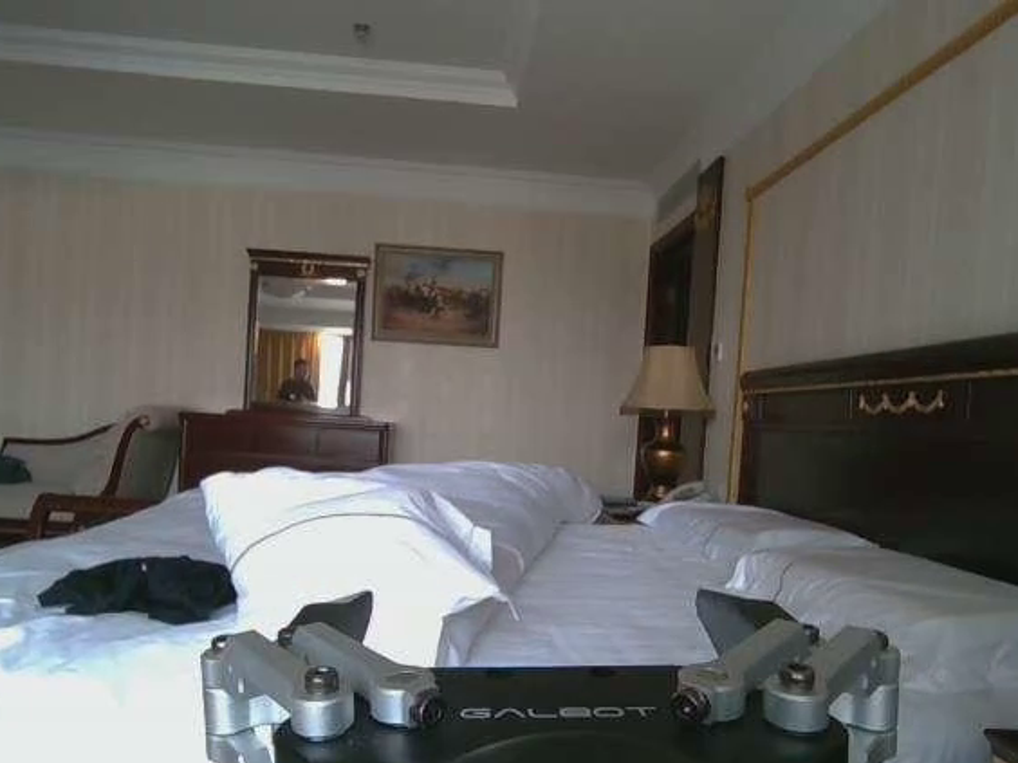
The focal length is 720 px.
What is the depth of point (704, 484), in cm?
330.9
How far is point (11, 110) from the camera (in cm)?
384.3
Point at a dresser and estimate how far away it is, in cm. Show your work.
Pixel: (244, 441)
Opposite edges: (181, 451), (392, 428)
Span in pixels = √((392 − 181)² + (451 − 428)²) = 212 px
Physical span ≈ 115.7 cm
Distance from the camera = focal length × physical span / span in pixels = 720 × 115.7 / 212 = 392.9 cm
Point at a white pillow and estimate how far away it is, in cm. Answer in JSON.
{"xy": [304, 540], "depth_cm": 102.2}
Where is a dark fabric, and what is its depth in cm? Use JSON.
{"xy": [179, 590], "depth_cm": 106.2}
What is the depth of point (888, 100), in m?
2.06
